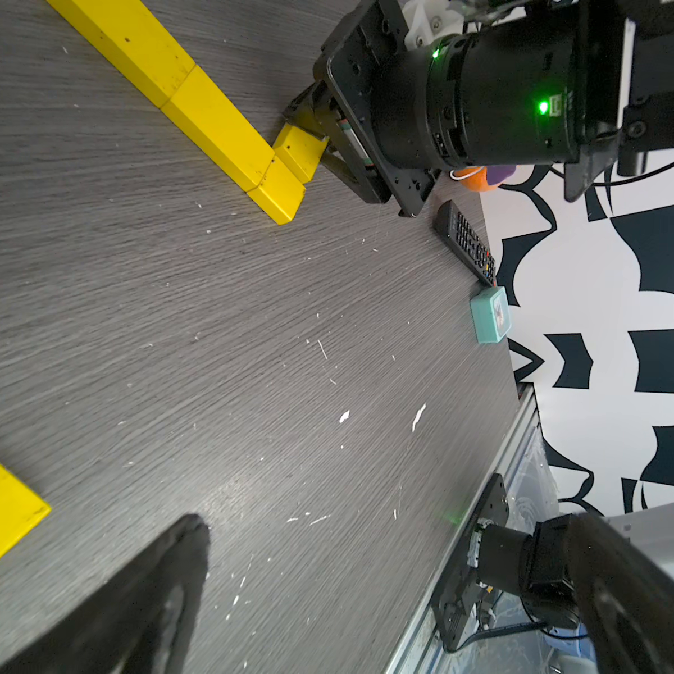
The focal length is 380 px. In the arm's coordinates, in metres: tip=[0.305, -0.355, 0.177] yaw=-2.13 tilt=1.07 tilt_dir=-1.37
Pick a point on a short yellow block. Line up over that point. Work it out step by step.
Short yellow block: at (298, 148)
Going straight down, the gripper lands at: (132, 469)
Gap right in the image ≈ 0.073 m
Gap up in the image ≈ 0.194 m
Image right, in the arm's axes = (cos(yaw), sin(yaw)) = (cos(-2.13), sin(-2.13)) = (-0.531, -0.848)
Image up, in the arm's axes = (-sin(yaw), cos(yaw)) = (0.848, -0.531)
Move = gap right · image right + gap up · image up = 0.073 · (-0.531, -0.848) + 0.194 · (0.848, -0.531) = (0.126, -0.165) m
Target = tip + move = (0.305, -0.355) + (0.126, -0.165) = (0.431, -0.520) m
Length of the move = √(0.126² + (-0.165)²) = 0.208 m
Lined up to begin with (within 0.02 m)? 0.208 ≥ 0.02, so no
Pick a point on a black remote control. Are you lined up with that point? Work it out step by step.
Black remote control: at (451, 226)
Going straight down, the gripper lands at: (132, 469)
Gap right in the image ≈ 0.300 m
Gap up in the image ≈ 0.220 m
Image right, in the arm's axes = (cos(yaw), sin(yaw)) = (cos(-2.13), sin(-2.13)) = (-0.531, -0.848)
Image up, in the arm's axes = (-sin(yaw), cos(yaw)) = (0.848, -0.531)
Move = gap right · image right + gap up · image up = 0.300 · (-0.531, -0.848) + 0.220 · (0.848, -0.531) = (0.027, -0.371) m
Target = tip + move = (0.305, -0.355) + (0.027, -0.371) = (0.332, -0.726) m
Length of the move = √(0.027² + (-0.371)²) = 0.372 m
Lined up (within 0.02 m)? 0.372 ≥ 0.02, so no
